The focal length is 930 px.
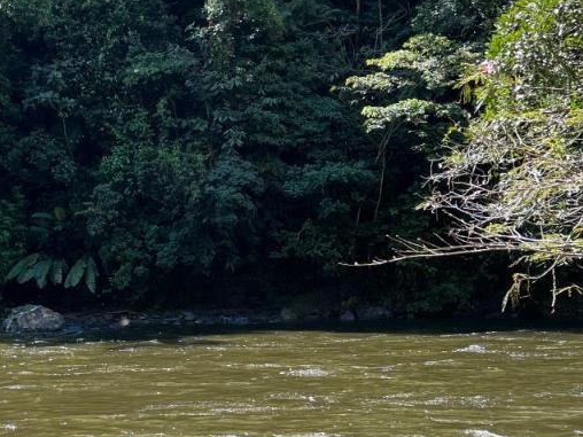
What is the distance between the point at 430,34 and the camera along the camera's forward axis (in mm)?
21212

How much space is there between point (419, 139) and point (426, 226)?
78.3 inches

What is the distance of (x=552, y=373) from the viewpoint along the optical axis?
13513mm

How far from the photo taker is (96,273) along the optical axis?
2171cm

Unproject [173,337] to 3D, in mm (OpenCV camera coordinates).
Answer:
(-2302, 2337, 17920)

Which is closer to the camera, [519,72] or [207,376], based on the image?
[519,72]

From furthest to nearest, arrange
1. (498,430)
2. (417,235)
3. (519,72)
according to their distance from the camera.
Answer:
(417,235), (498,430), (519,72)

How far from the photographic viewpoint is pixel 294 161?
23.2m

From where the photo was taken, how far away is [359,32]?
24.7 m

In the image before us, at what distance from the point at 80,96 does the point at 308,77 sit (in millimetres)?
5599

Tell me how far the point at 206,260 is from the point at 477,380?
30.0 ft

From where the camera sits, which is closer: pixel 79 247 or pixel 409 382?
pixel 409 382

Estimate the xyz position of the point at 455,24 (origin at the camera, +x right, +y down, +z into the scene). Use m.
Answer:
(3.53, -4.24, 21.53)

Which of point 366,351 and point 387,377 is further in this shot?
point 366,351

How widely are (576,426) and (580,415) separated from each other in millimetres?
573

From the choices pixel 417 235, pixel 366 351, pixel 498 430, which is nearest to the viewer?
pixel 498 430

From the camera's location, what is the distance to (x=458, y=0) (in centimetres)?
2149

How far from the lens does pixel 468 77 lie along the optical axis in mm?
9245

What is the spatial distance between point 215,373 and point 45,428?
411 centimetres

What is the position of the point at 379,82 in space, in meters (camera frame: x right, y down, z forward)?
(1.86, -2.96, 21.04)

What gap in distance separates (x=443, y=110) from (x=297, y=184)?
11.9 feet

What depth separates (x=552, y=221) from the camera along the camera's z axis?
213 inches

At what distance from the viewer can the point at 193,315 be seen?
70.9 ft
